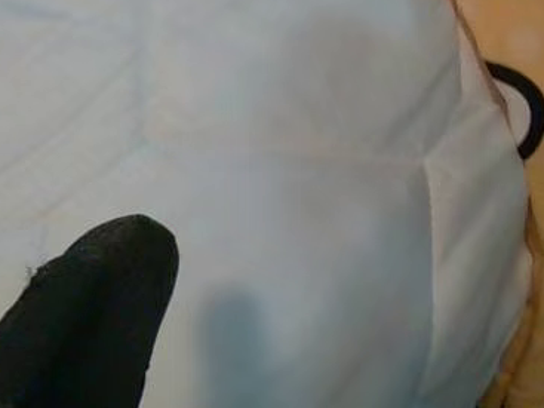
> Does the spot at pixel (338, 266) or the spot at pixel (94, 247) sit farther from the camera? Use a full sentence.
Of the spot at pixel (338, 266) and the spot at pixel (94, 247), the camera is farther from the spot at pixel (338, 266).
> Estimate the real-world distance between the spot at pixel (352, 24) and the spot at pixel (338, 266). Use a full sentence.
distance from the spot at pixel (352, 24) to the spot at pixel (338, 266) is roughly 86 mm
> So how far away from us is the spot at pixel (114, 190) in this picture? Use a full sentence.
From where the picture was taken, the spot at pixel (114, 190) is about 187 mm away.
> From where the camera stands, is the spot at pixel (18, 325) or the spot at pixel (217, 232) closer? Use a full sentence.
From the camera's viewpoint, the closer of the spot at pixel (18, 325) and the spot at pixel (217, 232) is the spot at pixel (18, 325).
